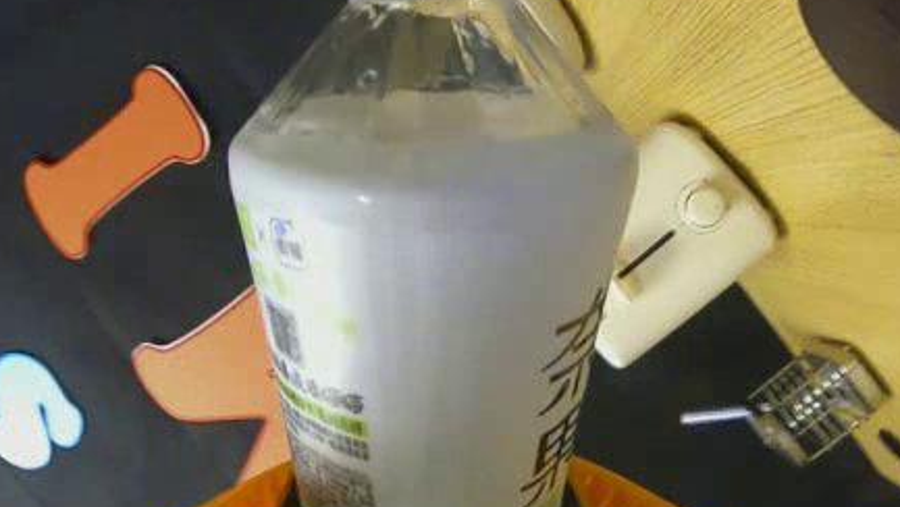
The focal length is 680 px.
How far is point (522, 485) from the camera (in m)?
0.098
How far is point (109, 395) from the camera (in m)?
0.802
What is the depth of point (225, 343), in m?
0.762
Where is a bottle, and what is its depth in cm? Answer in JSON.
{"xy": [427, 154], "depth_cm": 7.9}
